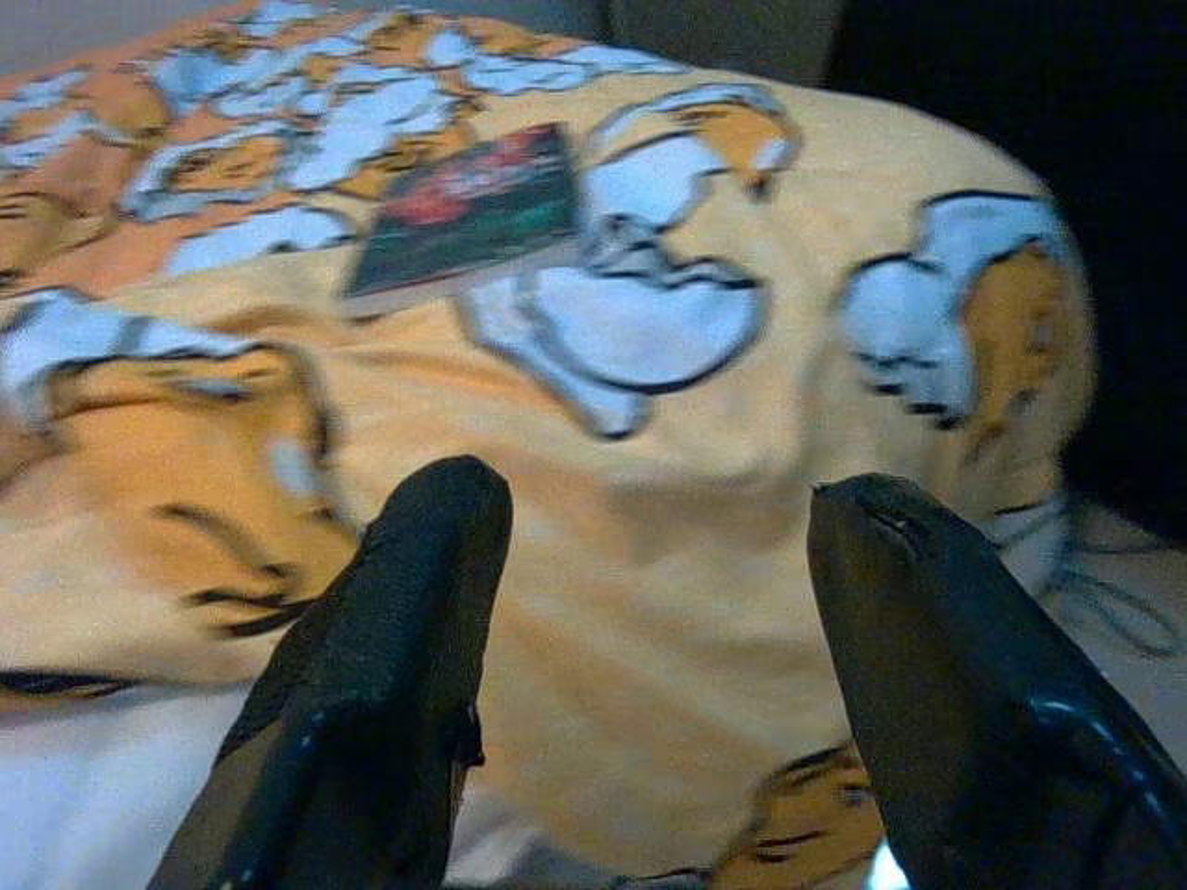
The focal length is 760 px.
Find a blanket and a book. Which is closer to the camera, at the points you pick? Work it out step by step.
Blanket: at (822, 288), depth ≈ 40.6 cm
Book: at (485, 214), depth ≈ 44.7 cm
Depths: 40.6 < 44.7
Closer to the camera: blanket
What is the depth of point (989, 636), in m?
0.07
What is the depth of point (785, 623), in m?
0.35
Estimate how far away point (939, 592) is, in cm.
7.1
